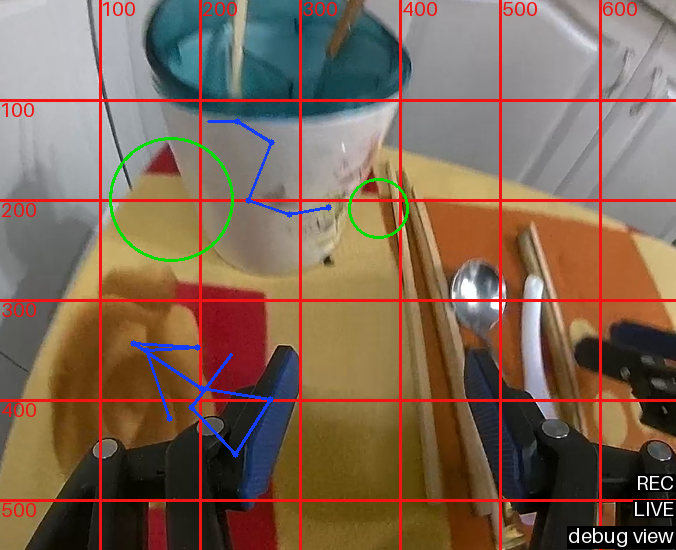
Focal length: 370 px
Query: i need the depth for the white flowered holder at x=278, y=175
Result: about 13.9 centimeters
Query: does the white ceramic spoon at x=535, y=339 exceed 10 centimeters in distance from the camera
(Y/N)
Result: Y
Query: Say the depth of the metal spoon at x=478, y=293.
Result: about 20.2 centimeters
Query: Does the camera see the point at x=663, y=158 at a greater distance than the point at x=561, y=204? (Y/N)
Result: Y
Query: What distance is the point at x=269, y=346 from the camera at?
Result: about 19.0 centimeters
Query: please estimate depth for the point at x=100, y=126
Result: about 56.7 centimeters
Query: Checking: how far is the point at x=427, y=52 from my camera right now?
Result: about 45.3 centimeters
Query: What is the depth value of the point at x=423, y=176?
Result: about 28.0 centimeters
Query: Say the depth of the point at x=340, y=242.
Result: about 23.4 centimeters
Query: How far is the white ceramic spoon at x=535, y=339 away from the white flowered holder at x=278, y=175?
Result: about 17.6 centimeters
